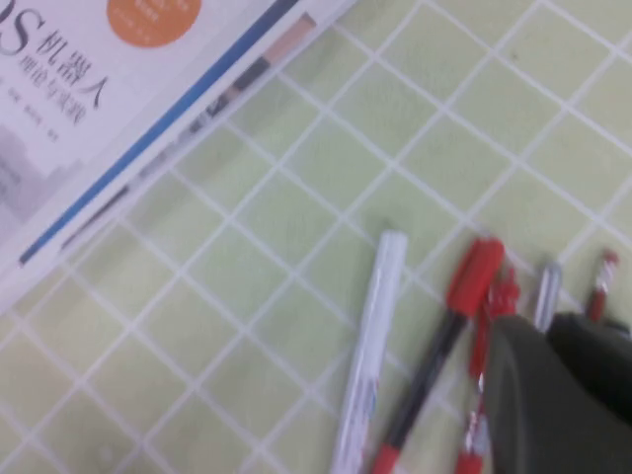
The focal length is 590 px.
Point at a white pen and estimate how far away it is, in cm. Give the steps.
Position in the image: (360, 395)
Edges: (356, 350), (382, 356)
Apparent size = sqrt((382 - 356)**2 + (356 - 350)**2) = 27 px
Actual size ~ 1.3 cm
Depth = focal length * actual size / apparent size = 590 * 1.3 / 27 = 28.4 cm
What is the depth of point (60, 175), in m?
0.300
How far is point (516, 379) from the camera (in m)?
0.087
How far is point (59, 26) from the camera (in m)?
0.312
